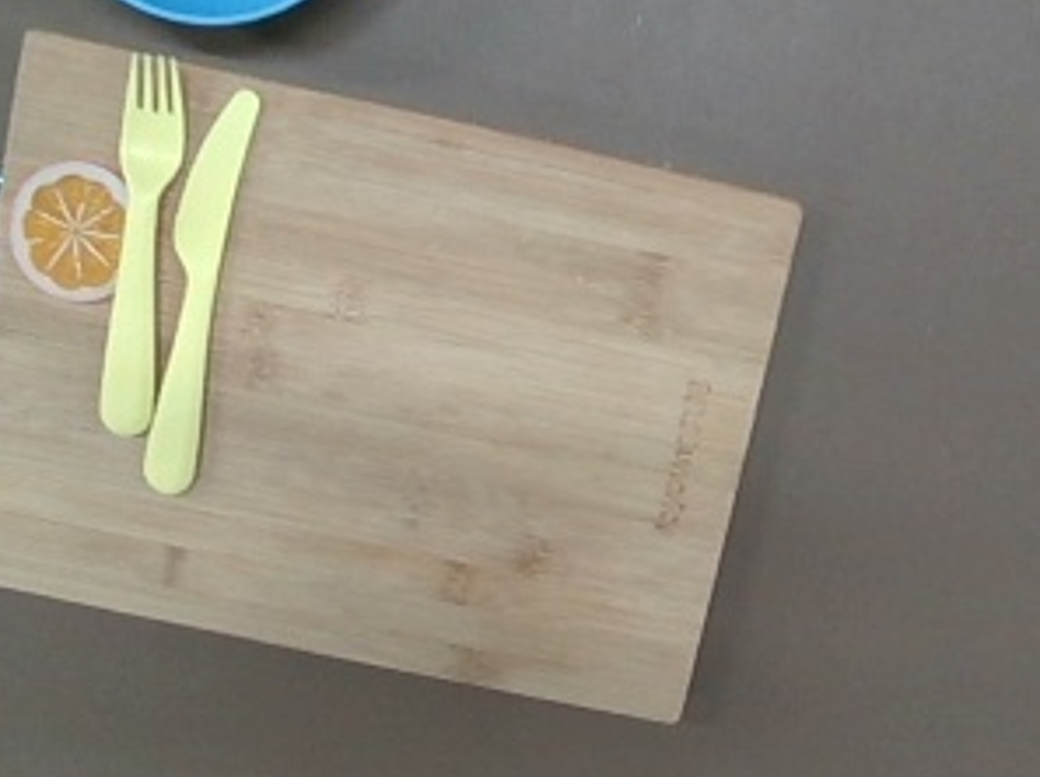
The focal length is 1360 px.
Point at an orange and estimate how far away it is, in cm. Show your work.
Position in the image: (68, 225)
Edge pixels: (68, 162), (68, 299)
Apparent size = 299 − 162 = 137 px
Actual size ≈ 5.7 cm
Depth = focal length × actual size ÷ apparent size = 1360 × 5.7 ÷ 137 = 56.6 cm
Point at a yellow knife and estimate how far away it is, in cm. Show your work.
Position in the image: (208, 201)
Edge pixels: (161, 491), (228, 101)
Apparent size = √((228 − 161)² + (491 − 101)²) = 396 px
Actual size ≈ 16.8 cm
Depth = focal length × actual size ÷ apparent size = 1360 × 16.8 ÷ 396 = 57.7 cm
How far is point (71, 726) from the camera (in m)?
0.614
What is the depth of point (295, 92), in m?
0.561
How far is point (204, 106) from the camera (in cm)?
56.0
